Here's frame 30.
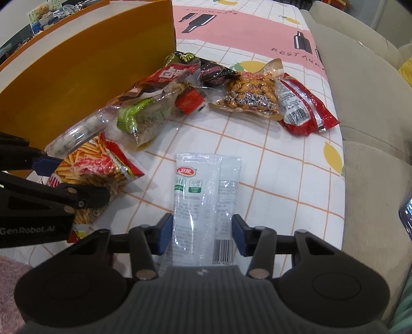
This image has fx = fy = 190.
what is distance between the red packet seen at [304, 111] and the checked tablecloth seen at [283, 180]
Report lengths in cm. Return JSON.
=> {"value_cm": 9.4}
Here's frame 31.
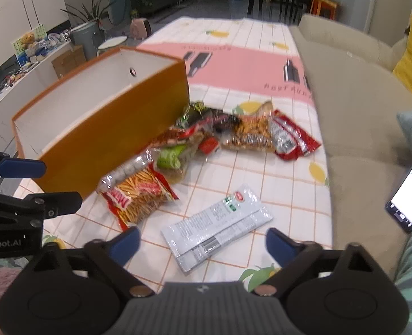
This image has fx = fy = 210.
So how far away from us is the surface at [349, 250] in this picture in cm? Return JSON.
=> {"value_cm": 7.2}
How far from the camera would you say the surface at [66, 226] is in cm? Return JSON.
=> {"value_cm": 27.3}
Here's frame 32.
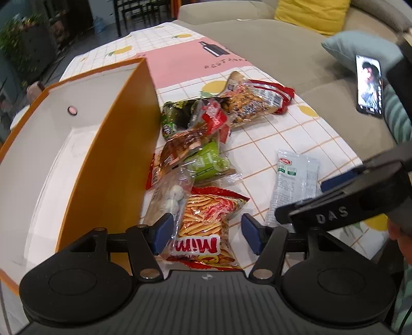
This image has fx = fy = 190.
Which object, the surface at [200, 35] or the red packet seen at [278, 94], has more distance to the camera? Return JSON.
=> {"value": "surface at [200, 35]"}
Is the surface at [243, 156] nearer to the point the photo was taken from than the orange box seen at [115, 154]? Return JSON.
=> {"value": false}
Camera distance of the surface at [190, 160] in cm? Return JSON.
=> {"value_cm": 20.9}
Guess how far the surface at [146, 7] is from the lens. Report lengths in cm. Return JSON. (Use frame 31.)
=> {"value_cm": 235.0}
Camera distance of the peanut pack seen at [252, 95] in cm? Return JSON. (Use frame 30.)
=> {"value_cm": 21.0}
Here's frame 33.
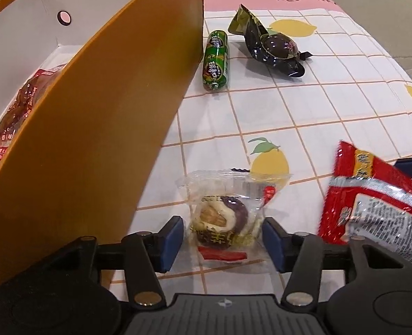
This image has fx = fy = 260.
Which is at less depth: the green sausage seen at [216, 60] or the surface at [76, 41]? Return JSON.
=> {"value": "green sausage seen at [216, 60]"}
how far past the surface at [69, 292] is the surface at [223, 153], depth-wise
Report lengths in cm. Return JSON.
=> {"value_cm": 13.8}
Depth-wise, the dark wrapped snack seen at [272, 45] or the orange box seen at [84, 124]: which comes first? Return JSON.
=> {"value": "orange box"}
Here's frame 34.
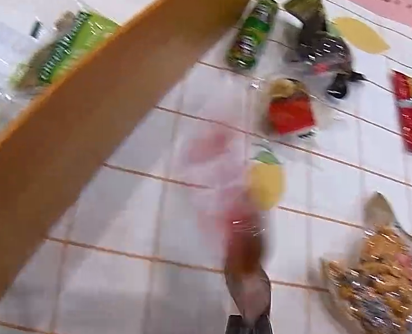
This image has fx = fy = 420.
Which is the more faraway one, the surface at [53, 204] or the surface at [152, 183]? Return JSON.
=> {"value": "surface at [152, 183]"}
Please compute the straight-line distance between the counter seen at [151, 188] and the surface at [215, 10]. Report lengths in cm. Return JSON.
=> {"value_cm": 10.8}
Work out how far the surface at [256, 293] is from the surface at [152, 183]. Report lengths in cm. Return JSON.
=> {"value_cm": 11.8}
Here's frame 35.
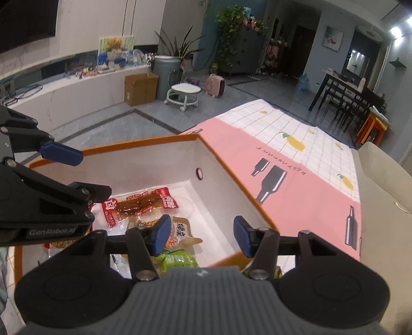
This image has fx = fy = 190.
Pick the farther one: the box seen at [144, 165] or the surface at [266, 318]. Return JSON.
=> {"value": "box seen at [144, 165]"}
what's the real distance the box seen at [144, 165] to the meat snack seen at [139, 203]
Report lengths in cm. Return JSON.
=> {"value_cm": 6.7}
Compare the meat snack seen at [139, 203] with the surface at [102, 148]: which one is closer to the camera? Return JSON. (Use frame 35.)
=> {"value": "surface at [102, 148]"}
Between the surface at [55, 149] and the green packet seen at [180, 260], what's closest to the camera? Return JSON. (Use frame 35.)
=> {"value": "surface at [55, 149]"}
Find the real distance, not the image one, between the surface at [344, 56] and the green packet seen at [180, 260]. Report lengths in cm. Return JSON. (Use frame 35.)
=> {"value_cm": 522.2}
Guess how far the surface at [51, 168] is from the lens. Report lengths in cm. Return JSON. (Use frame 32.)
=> {"value_cm": 26.7}
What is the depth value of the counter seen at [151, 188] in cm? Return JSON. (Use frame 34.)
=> {"value_cm": 24.2}
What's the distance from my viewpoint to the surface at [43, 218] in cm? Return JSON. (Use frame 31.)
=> {"value_cm": 10.0}
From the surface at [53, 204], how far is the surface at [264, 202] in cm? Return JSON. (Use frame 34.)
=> {"value_cm": 13.2}
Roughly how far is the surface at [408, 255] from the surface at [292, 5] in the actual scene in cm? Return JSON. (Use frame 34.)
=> {"value_cm": 19.9}
